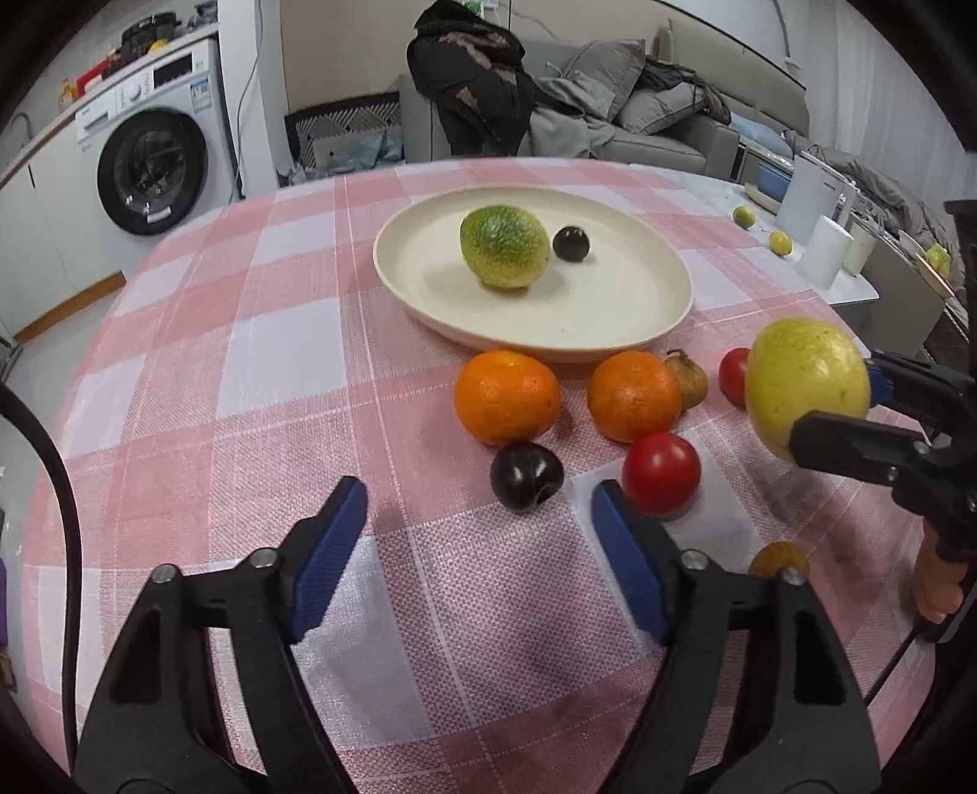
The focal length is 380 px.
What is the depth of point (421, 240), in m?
0.253
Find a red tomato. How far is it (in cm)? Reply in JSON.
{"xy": [661, 472], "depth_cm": 11.6}
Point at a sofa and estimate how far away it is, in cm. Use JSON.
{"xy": [664, 152], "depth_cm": 111.6}
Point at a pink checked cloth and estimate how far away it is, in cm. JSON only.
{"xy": [245, 379], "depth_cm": 17.2}
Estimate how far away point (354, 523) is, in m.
0.101
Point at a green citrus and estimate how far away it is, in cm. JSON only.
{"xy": [504, 246], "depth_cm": 19.2}
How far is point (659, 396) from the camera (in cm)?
13.5
